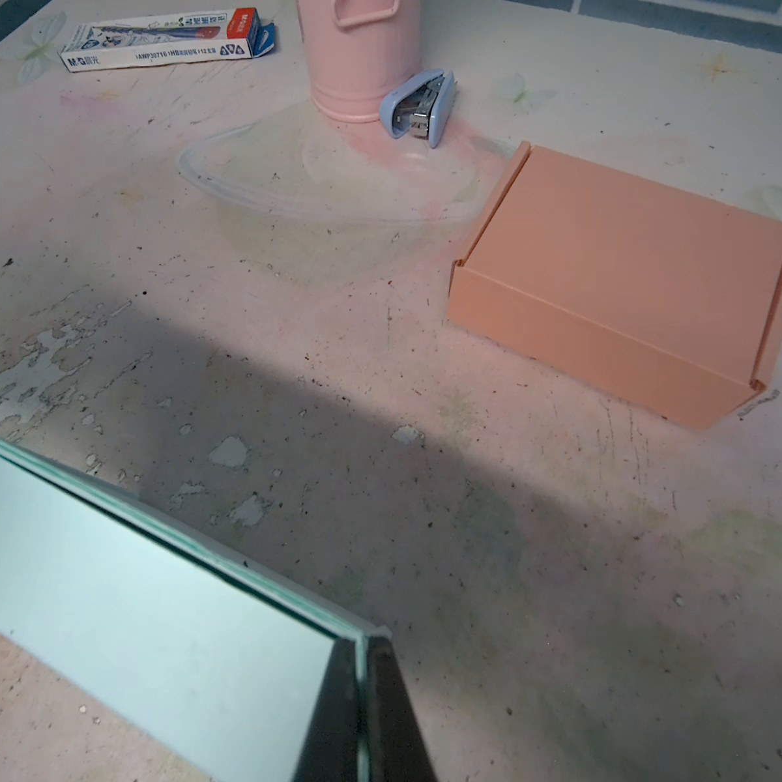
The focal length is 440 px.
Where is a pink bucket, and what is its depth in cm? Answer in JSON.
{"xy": [361, 36], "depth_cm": 30.6}
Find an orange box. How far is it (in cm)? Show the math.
Location: (622, 278)
Endpoints: (593, 385), (654, 182)
Apparent size = sqrt((654 - 593)^2 + (385 - 182)^2) = 212 px
Physical size: about 11.3 cm
Depth = focal length * physical size / apparent size = 440 * 11.3 / 212 = 23.5 cm
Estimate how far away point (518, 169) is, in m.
0.266
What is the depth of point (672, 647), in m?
0.197
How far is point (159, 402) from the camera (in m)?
0.273
